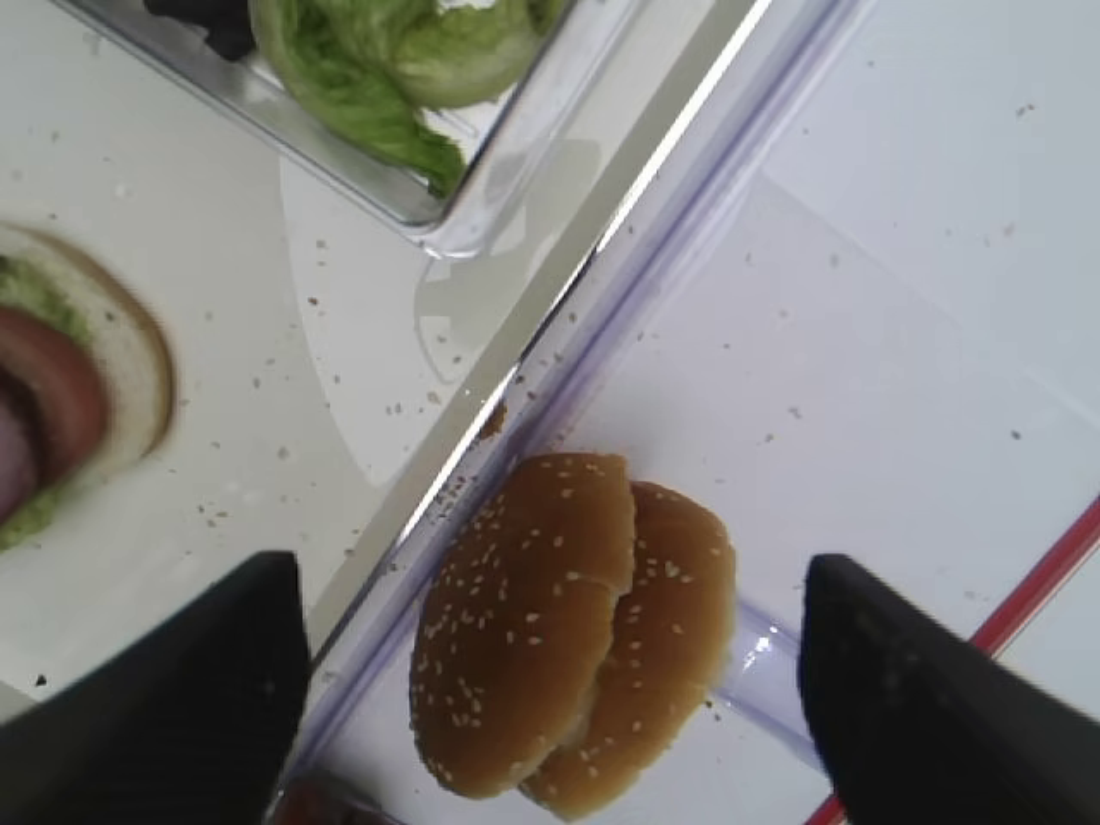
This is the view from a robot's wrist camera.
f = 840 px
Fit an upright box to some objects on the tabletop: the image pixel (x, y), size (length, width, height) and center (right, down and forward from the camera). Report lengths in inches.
1. sesame seed bun: [514, 633]; [3.0, 1.5, 3.8]; [-0.3, 1.7, 9.0] in

